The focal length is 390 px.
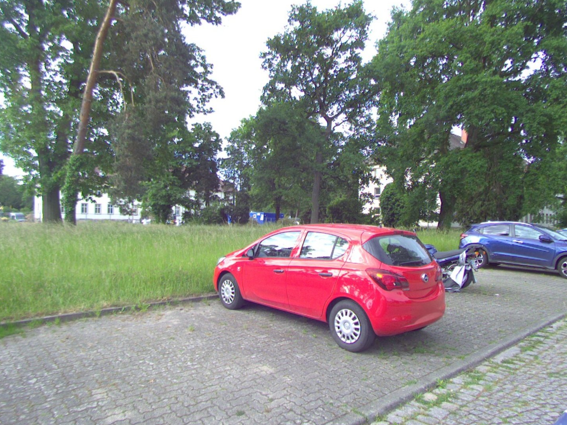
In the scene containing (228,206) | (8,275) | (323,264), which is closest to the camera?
(323,264)

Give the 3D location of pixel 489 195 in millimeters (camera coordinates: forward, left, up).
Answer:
(48982, -24939, 2004)

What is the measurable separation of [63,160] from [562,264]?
26755 millimetres

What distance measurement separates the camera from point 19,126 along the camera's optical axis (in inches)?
951

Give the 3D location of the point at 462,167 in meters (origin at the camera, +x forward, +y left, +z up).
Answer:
(30.47, -13.49, 3.30)

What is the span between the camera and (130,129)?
20.3m

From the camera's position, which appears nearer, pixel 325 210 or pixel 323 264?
pixel 323 264

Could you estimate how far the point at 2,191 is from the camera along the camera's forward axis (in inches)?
1384

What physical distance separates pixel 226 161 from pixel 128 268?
142ft

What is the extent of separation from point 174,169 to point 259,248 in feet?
159

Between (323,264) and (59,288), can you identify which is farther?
(59,288)

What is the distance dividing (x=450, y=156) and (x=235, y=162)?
28883 millimetres

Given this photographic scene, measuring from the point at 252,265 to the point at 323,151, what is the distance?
26135 mm

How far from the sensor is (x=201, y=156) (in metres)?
52.8

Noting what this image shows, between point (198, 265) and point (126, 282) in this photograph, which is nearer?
point (126, 282)

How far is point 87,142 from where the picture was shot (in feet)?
82.1

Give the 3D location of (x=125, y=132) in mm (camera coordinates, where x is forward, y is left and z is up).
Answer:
(19675, 8065, 3927)

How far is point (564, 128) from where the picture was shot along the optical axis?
103 feet

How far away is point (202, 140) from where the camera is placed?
5342cm

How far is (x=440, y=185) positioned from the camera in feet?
103

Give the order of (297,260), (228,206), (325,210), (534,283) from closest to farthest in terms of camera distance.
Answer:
(297,260), (534,283), (325,210), (228,206)

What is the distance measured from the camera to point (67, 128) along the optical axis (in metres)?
24.0

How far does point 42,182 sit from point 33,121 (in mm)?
3636
